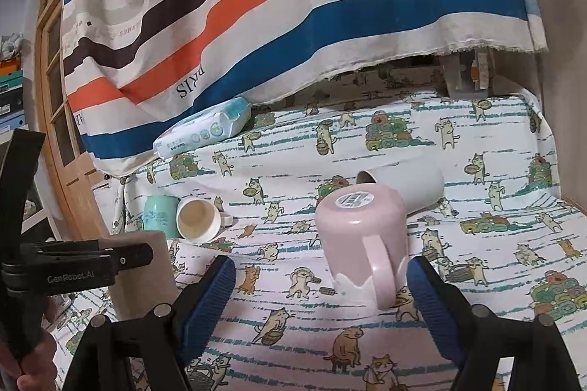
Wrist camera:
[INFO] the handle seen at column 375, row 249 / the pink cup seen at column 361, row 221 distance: 2.6 cm
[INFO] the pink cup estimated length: 11.0 cm
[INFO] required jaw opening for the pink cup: 7.6 cm
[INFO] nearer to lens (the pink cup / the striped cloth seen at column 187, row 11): the pink cup
